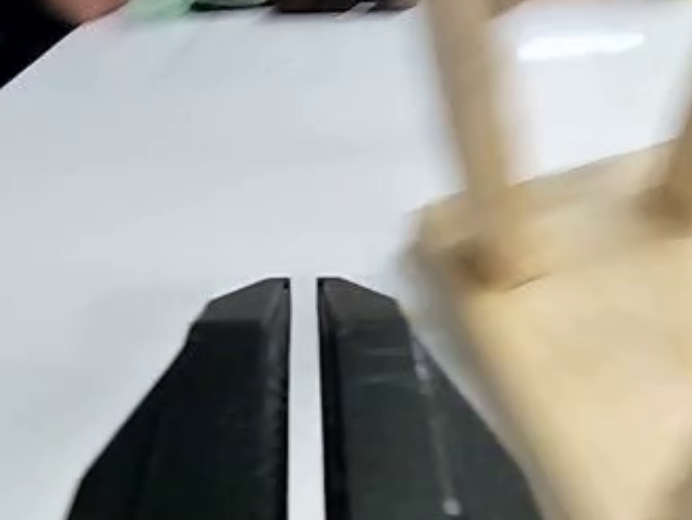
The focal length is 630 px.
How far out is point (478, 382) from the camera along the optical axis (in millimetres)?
257

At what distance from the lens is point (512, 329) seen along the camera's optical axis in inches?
9.96

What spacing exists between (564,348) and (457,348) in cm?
4.6

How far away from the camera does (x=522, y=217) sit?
0.850 ft

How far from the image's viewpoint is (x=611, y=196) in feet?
1.019

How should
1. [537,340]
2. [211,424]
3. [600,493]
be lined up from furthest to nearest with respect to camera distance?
[537,340]
[600,493]
[211,424]

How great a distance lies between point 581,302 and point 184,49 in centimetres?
48.4

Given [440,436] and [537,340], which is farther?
[537,340]

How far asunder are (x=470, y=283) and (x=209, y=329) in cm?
21.3

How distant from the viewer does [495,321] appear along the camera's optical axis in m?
0.259

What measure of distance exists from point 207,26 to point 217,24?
1.1 cm

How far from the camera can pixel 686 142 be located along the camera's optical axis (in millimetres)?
283

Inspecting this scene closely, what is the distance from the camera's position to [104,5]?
710 mm

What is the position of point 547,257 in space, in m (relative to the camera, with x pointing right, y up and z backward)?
(0.086, 0.001, -0.280)

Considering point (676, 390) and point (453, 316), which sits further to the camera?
point (453, 316)

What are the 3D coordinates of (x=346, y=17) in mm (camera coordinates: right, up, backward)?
(-1, 238, -625)

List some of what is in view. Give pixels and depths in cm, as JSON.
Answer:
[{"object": "seat board", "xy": [598, 337], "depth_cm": 24.5}]

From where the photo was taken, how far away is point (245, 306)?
81 mm
